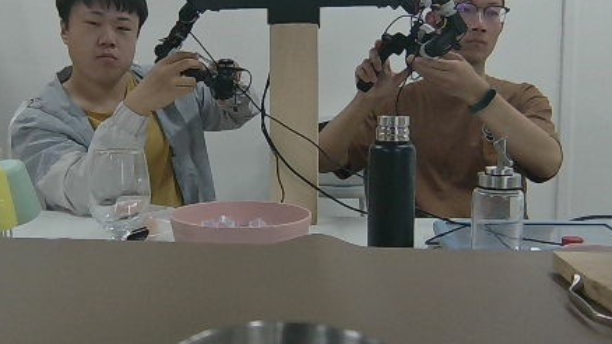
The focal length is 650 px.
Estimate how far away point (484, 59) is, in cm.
162.8
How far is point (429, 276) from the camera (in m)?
0.574
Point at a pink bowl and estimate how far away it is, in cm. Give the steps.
Location: (287, 227)
Edge pixels: (171, 222), (309, 222)
Span in the image = 309 − 171 = 138 px
Real span ≈ 18.0 cm
Depth = focal length × real span / span in the image = 650 × 18.0 / 138 = 84.8 cm
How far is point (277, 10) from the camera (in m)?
1.252
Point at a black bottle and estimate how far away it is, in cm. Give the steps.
Location: (391, 153)
Edge pixels: (366, 181), (414, 181)
Span in the image = 414 − 366 = 48 px
Real span ≈ 7.0 cm
Depth = focal length × real span / span in the image = 650 × 7.0 / 48 = 94.8 cm
